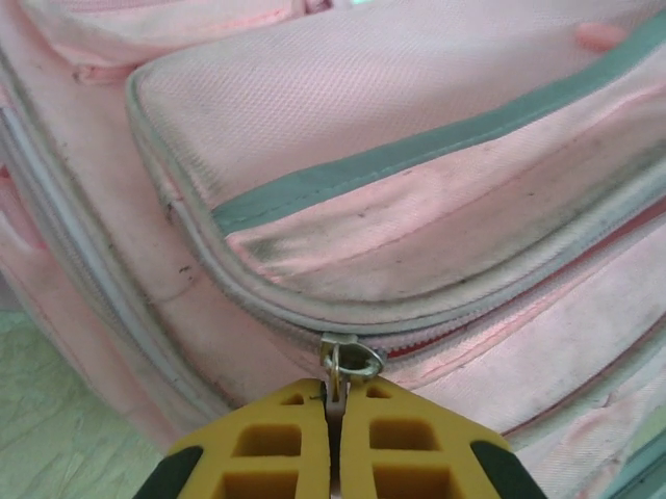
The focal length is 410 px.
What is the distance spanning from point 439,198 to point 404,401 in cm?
6.8

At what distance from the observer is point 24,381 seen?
7.19 inches

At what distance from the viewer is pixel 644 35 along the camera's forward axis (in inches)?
6.36

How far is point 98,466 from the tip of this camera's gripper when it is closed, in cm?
15.3

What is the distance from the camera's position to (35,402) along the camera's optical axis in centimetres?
18.2

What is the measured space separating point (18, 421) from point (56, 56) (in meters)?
0.156

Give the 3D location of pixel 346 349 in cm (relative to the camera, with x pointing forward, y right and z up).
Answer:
(8.8, 0.4, -2.2)

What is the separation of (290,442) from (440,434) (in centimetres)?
2.6

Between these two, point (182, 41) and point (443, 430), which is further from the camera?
point (182, 41)

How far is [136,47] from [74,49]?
0.92 inches

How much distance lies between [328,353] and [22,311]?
177mm

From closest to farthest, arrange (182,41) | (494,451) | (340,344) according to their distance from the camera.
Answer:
(494,451), (340,344), (182,41)

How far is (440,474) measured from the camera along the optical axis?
58 mm

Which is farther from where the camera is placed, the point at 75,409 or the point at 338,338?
the point at 75,409

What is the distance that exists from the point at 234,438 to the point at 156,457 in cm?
15.7

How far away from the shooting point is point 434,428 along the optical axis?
2.64 inches

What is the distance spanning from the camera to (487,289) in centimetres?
10.0

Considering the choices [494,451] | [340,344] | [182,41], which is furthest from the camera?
[182,41]

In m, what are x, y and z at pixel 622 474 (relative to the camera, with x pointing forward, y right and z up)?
(0.281, 0.204, -0.156)

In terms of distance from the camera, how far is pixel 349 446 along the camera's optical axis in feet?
0.204

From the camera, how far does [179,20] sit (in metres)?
0.171

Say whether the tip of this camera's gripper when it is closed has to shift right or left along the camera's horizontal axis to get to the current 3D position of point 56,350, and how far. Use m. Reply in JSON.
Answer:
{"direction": "left", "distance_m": 0.130}

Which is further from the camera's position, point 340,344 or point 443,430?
point 340,344

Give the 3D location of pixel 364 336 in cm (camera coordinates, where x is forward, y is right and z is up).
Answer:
(9.2, 0.8, -1.9)

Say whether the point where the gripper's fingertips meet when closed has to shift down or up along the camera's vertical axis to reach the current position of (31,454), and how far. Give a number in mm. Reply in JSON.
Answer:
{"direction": "down", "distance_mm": 55}

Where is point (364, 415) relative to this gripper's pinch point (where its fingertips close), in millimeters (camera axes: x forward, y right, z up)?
(-21, 4, 5)

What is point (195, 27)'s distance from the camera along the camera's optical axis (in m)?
0.173
